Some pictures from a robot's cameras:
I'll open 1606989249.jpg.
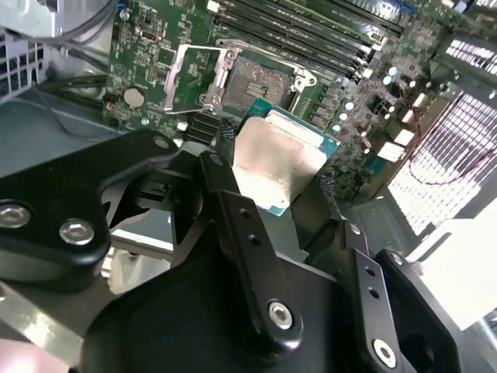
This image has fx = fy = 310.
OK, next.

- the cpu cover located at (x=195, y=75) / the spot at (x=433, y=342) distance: 0.282 meters
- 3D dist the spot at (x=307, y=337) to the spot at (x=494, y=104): 0.259 meters
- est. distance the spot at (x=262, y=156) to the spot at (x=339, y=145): 0.221 meters
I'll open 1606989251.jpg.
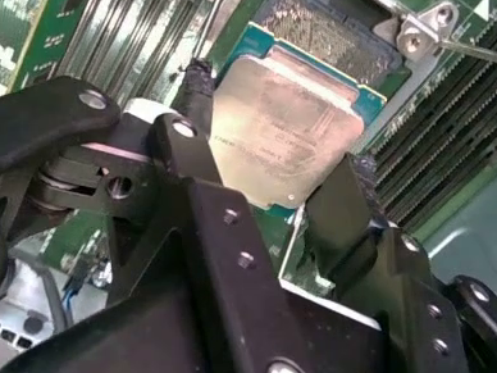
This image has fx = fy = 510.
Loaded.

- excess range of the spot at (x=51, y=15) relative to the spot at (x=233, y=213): 0.062 meters
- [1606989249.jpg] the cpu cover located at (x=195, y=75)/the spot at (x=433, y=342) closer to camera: the spot at (x=433, y=342)
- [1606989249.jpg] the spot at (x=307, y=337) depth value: 0.068 meters
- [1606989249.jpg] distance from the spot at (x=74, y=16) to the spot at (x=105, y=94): 0.073 meters
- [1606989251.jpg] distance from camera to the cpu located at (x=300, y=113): 0.141 meters
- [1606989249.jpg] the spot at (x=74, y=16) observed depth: 0.285 meters
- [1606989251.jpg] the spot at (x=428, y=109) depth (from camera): 0.188 meters
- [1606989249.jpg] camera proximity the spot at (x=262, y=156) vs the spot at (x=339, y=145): the spot at (x=262, y=156)
